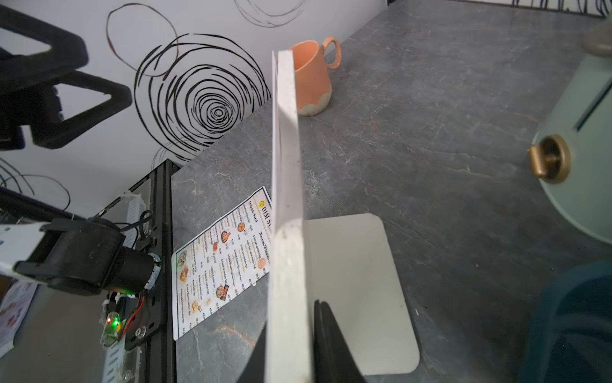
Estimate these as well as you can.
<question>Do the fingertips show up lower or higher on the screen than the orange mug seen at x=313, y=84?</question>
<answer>lower</answer>
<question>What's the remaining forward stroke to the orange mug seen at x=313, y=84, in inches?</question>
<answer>roughly 13.8 in</answer>
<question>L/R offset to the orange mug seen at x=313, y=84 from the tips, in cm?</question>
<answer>2.0 cm right</answer>
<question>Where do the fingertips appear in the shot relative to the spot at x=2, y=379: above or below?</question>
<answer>above</answer>
